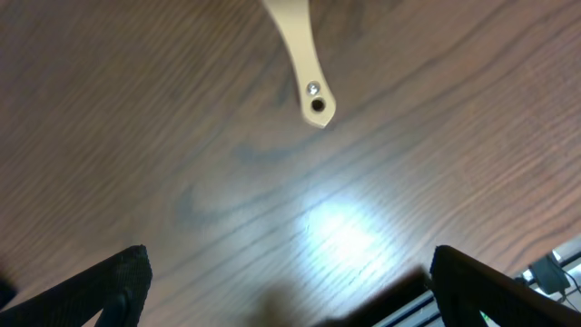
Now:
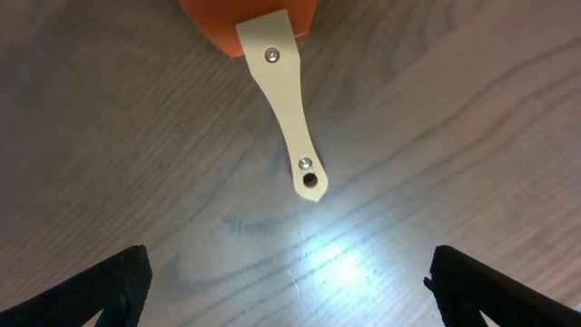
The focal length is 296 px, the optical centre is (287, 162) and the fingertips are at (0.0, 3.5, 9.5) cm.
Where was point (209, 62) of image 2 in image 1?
out of view
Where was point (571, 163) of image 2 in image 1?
[574, 91]
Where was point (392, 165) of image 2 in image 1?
[398, 93]
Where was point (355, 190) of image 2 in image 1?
[362, 118]
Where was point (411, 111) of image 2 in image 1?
[418, 37]
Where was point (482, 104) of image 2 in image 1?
[488, 29]
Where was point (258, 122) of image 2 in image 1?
[267, 49]
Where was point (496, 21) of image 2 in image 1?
out of view
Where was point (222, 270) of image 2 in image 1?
[233, 200]
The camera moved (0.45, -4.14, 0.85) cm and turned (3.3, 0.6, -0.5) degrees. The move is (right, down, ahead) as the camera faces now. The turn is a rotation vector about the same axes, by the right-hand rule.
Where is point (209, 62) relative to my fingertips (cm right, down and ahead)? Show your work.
Same point in image 1: out of view, so can't triangulate
Depth by eye ≈ 20.2 cm
Right of the camera = (x − centre x) × depth / focal length = (209 − 287) × 20.2 / 296 = -5.3 cm
Down from the camera = (y − centre y) × depth / focal length = (62 − 162) × 20.2 / 296 = -6.8 cm
From the fingertips = (right, down, depth) − fingertips = (-5.3, -6.8, 20.2) − (0.0, 3.5, 9.5) = (-5.3, -10.3, 10.7) cm
Between the fingers? no
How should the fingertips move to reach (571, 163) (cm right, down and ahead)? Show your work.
Same point in image 1: (574, 91)
Lens distortion: small
Without the rotation = (574, 91) rotated by (-3.3, -0.6, 0.5) degrees = (565, 112)
Disparity in y = 112 − 163 = -51 px
Pixels from centre = 112 − 162 = -50 px
Depth = (focal length × move down − pixels from centre × move ahead) / disparity = (296 × (-4.14) − (-50) × 0.85) / (-51) = (-1225.44 − (-42.5)) / (-51) = -1182.94 / (-51) = 23.2 cm
Right of the camera ≈ 22.5 cm
Down from the camera ≈ 0.1 cm
From the fingertips = (right, down, depth) − fingertips = (22.5, 0.1, 23.2) − (0.0, 3.5, 9.5) = (22.5, -3.4, 13.7) cm
Between the fingers? no
